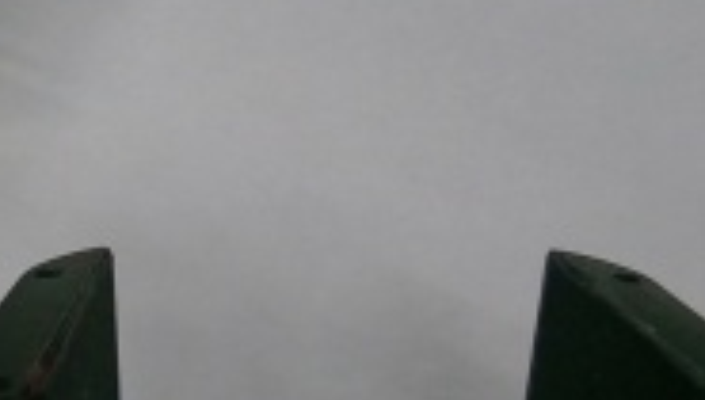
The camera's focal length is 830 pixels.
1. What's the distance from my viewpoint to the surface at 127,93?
17.1 cm
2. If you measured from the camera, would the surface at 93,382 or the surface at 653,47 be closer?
the surface at 93,382
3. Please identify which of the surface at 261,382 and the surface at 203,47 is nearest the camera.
the surface at 261,382
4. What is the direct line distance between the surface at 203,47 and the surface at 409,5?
4.8 cm
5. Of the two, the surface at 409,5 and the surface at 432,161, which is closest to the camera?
the surface at 432,161
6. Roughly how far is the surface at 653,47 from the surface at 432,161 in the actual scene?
6.1 cm
